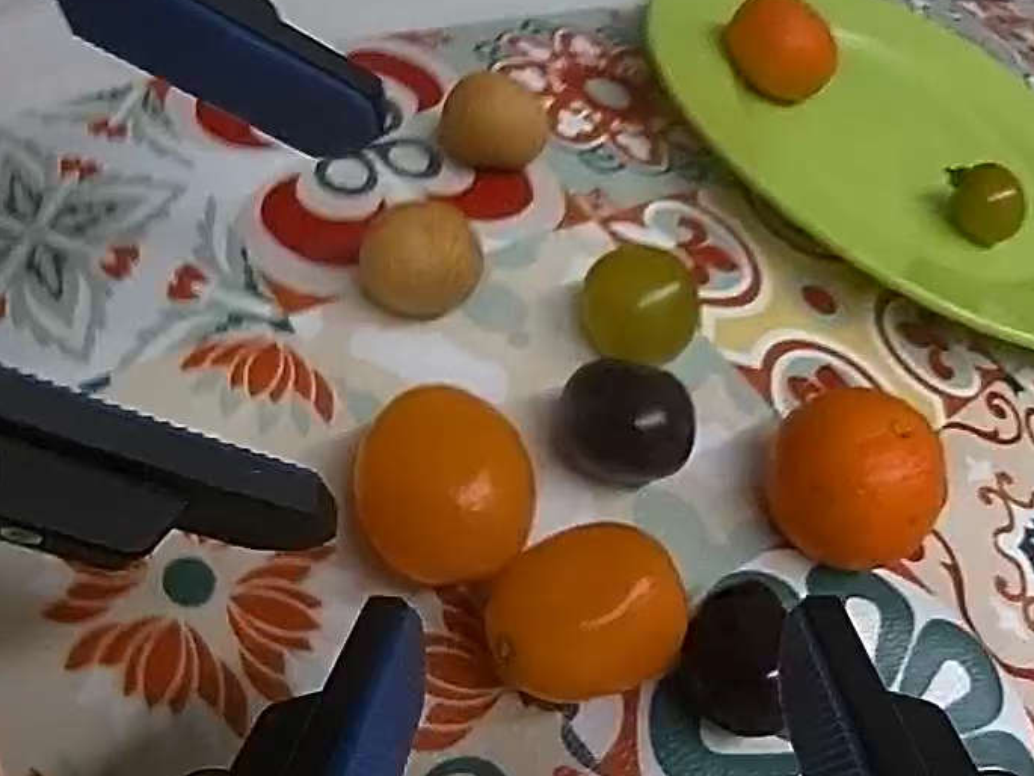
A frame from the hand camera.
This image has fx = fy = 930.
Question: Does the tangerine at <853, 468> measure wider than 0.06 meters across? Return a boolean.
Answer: False

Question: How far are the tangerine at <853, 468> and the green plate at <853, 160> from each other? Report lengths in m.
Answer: Approximately 0.16 meters

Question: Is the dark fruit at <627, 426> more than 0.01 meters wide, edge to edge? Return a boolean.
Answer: True

